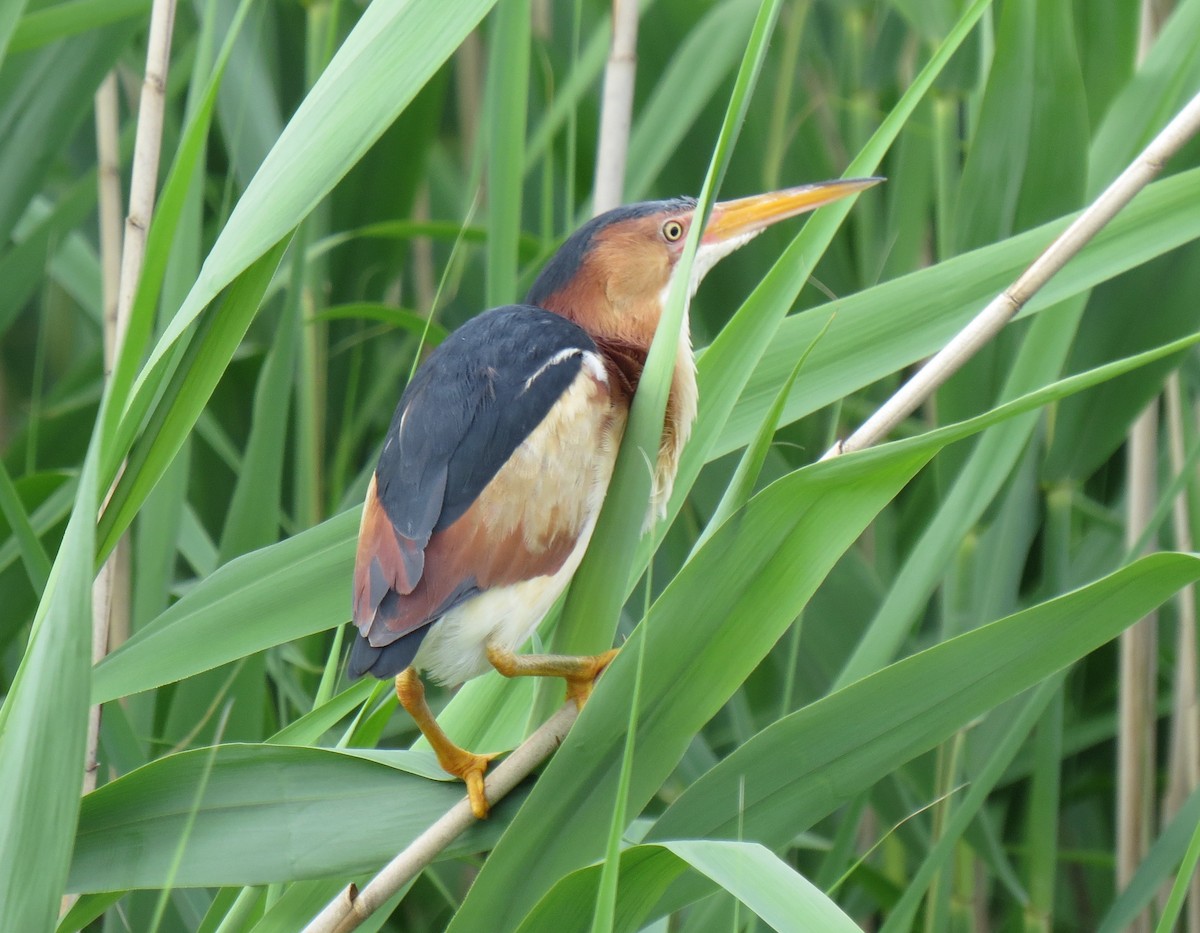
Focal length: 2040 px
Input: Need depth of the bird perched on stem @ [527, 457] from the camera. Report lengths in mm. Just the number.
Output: 579
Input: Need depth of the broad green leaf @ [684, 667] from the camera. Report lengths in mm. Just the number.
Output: 505
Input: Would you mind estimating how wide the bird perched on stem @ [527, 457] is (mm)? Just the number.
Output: 77
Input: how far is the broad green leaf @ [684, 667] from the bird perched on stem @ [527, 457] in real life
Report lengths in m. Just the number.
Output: 0.100
